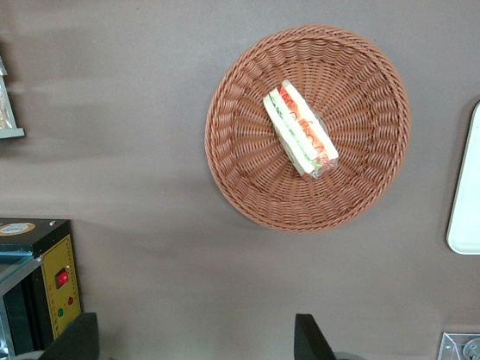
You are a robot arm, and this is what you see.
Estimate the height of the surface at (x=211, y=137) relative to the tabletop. about 0.052 m
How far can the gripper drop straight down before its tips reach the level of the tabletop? about 0.414 m
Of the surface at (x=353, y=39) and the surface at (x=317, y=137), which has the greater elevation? the surface at (x=317, y=137)
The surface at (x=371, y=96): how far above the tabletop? about 0.020 m
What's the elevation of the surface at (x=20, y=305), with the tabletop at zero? about 0.138 m
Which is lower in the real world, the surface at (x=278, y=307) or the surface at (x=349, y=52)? the surface at (x=278, y=307)
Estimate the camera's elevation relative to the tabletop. about 0.554 m
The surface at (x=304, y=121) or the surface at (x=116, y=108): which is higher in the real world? the surface at (x=304, y=121)
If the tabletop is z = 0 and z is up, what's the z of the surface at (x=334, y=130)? about 0.016 m
